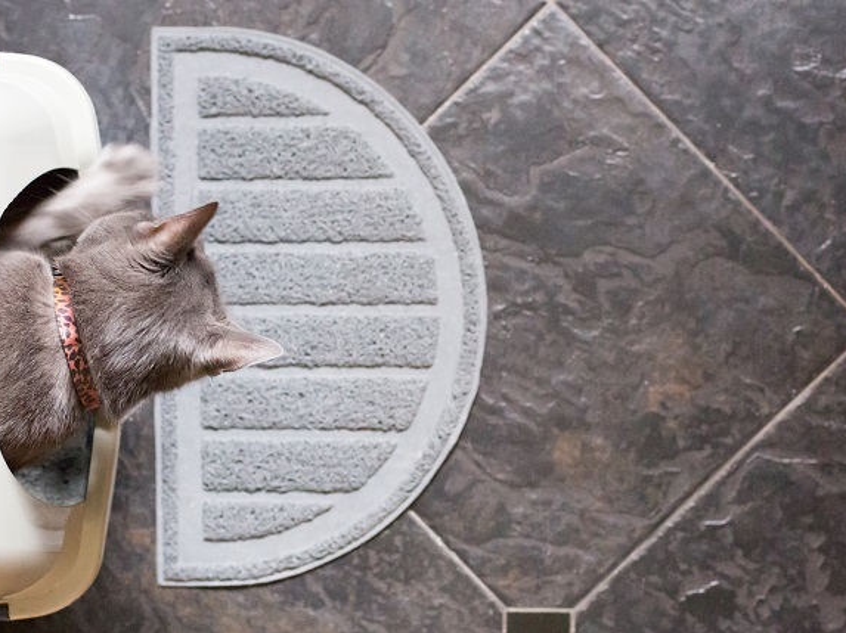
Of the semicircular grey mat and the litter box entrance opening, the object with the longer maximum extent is the semicircular grey mat.
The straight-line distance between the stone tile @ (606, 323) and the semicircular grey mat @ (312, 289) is 0.24 m.
